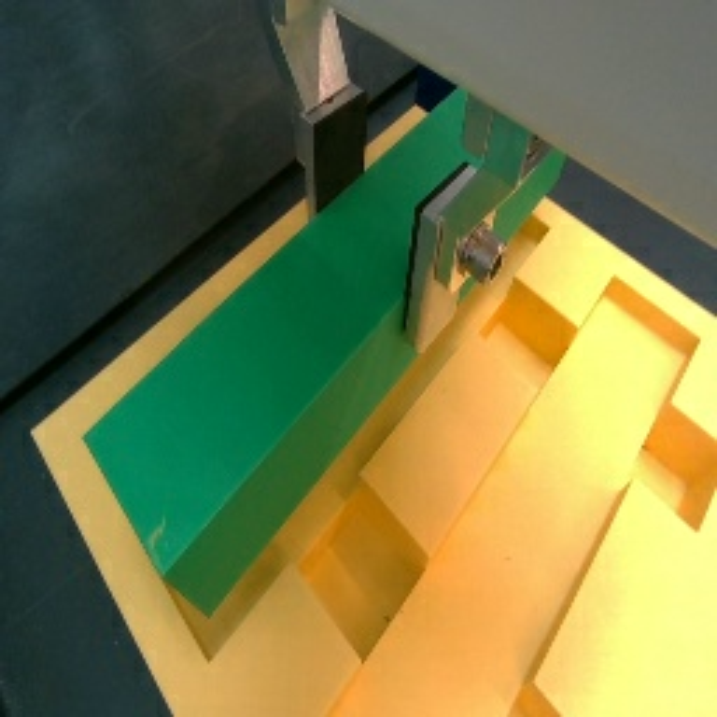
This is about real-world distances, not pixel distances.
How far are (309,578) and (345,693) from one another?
0.039 meters

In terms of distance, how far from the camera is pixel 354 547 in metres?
0.173

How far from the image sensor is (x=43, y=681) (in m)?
0.177

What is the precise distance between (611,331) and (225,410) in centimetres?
17.5

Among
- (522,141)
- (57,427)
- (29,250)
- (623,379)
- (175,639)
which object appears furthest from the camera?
(29,250)

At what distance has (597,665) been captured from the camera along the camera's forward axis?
133 millimetres

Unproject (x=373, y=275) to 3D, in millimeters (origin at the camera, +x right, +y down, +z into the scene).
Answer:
(7, -19, 129)

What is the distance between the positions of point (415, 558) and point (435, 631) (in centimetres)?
1.9

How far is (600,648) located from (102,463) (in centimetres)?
14.8

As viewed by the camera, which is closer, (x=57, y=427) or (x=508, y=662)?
(x=508, y=662)

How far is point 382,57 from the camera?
344mm

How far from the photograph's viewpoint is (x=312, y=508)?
6.49 inches

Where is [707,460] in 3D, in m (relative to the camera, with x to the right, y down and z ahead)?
(0.140, 0.029, 0.171)

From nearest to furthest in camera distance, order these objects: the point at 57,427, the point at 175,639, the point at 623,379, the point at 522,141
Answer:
1. the point at 522,141
2. the point at 175,639
3. the point at 57,427
4. the point at 623,379

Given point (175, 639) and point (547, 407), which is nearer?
point (175, 639)

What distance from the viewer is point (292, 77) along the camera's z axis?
0.119 meters

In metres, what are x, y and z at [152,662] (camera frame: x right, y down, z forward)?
(-0.061, 0.069, 0.133)

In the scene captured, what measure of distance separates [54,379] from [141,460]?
0.586 ft

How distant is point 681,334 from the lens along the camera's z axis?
19.0 cm

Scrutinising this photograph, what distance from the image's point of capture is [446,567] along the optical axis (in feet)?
0.505

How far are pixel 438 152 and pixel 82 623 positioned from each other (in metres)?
0.204

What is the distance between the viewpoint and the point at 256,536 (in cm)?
11.9

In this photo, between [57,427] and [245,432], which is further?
[57,427]
